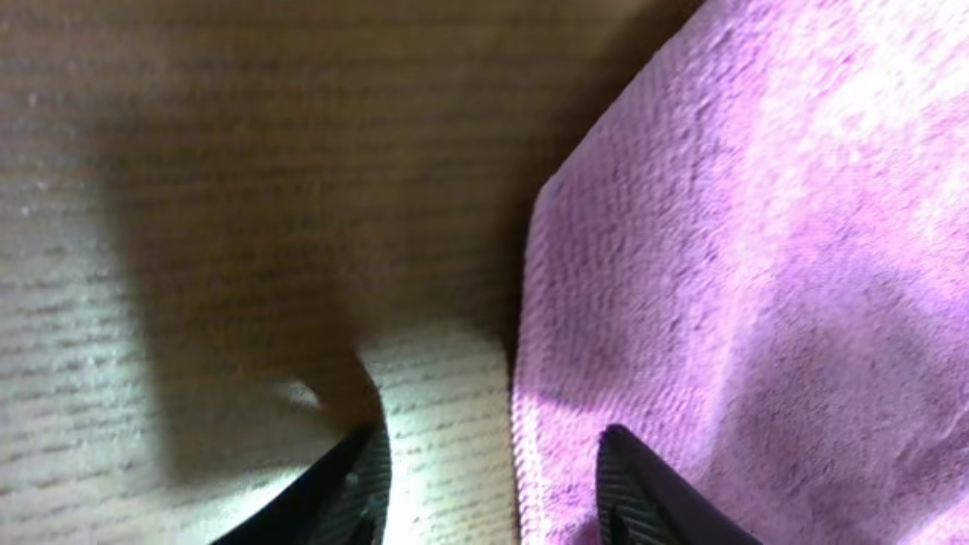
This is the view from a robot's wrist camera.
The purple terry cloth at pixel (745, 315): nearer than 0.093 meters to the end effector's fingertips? yep
